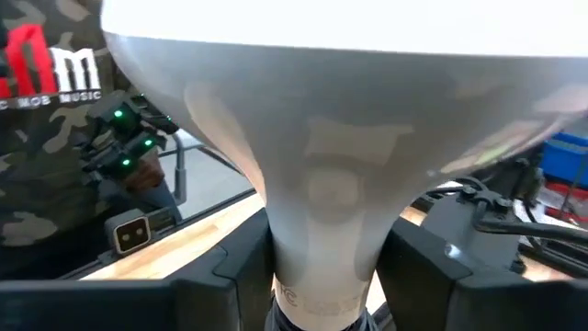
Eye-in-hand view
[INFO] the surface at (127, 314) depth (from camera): 35 mm.
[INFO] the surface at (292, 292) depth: 90 mm.
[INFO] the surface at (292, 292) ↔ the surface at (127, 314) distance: 61 mm.
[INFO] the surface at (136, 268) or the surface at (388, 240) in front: The surface at (388, 240).
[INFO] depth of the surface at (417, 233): 82 mm.
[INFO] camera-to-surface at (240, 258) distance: 66 mm.
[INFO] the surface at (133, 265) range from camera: 407 mm.
